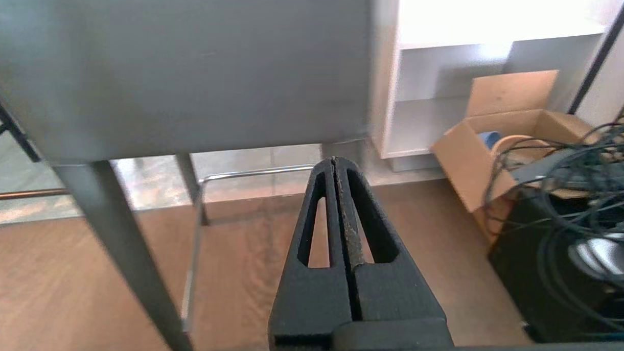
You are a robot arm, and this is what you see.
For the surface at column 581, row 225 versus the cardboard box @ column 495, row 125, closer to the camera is the surface at column 581, row 225.
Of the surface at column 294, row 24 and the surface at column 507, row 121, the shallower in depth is the surface at column 294, row 24.
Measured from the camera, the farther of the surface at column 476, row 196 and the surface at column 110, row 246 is the surface at column 476, row 196.
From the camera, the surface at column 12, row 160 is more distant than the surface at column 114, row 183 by 34.7 inches.
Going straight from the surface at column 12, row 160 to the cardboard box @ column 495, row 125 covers 71.5 inches.
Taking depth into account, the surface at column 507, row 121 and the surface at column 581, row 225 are 20.4 inches apart.
